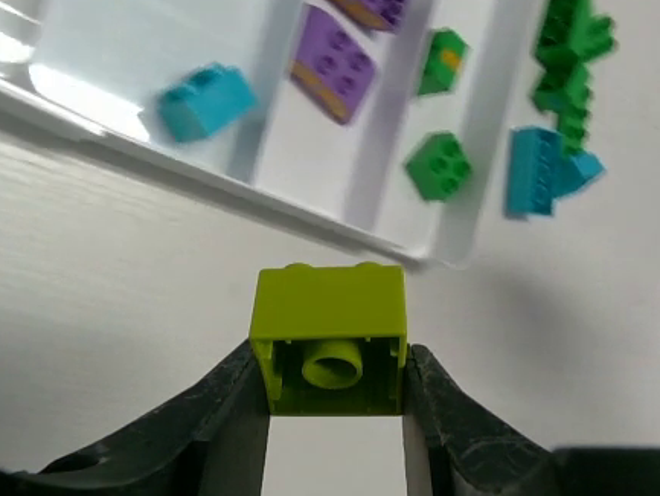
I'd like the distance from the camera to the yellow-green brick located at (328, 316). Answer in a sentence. The yellow-green brick located at (328, 316) is at a depth of 12.9 centimetres.
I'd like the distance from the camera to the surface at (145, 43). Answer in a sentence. From where the picture was taken, the surface at (145, 43) is about 28.2 centimetres away.
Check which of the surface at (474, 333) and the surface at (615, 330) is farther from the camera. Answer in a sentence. Of the surface at (474, 333) and the surface at (615, 330), the one with the larger depth is the surface at (615, 330).
